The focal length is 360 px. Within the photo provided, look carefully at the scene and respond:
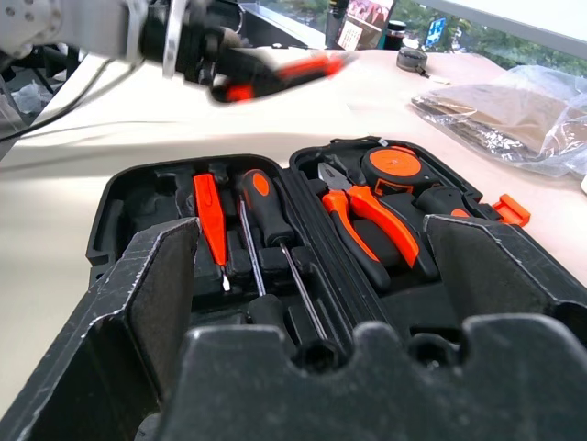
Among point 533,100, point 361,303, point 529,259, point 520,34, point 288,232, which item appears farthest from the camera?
point 520,34

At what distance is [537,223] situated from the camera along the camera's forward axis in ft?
1.141

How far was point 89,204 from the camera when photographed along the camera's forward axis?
0.308 metres

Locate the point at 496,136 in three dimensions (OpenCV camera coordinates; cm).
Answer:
(24.3, -9.8, 42.3)

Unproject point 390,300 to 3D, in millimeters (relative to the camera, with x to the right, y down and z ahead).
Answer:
(61, 49, 220)

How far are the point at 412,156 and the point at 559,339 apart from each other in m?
0.314

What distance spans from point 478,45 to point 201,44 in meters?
0.852

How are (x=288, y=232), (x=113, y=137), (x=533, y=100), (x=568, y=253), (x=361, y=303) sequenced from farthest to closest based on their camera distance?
(x=533, y=100)
(x=113, y=137)
(x=568, y=253)
(x=288, y=232)
(x=361, y=303)

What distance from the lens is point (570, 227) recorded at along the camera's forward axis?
344 millimetres

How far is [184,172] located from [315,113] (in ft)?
0.845

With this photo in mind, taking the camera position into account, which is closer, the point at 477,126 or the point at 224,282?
the point at 224,282

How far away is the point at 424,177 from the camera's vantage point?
0.314 metres

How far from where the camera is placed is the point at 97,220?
0.248m

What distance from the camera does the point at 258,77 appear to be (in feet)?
1.097

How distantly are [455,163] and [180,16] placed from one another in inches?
13.12

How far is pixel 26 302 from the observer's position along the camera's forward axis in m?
0.229

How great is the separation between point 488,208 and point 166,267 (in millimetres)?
279

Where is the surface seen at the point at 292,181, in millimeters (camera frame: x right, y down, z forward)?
(2, -33, 307)

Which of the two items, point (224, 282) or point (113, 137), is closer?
point (224, 282)

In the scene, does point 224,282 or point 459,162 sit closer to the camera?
point 224,282

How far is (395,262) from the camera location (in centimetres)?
25.0

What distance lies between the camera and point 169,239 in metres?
0.078

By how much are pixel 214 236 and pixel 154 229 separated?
0.581 feet
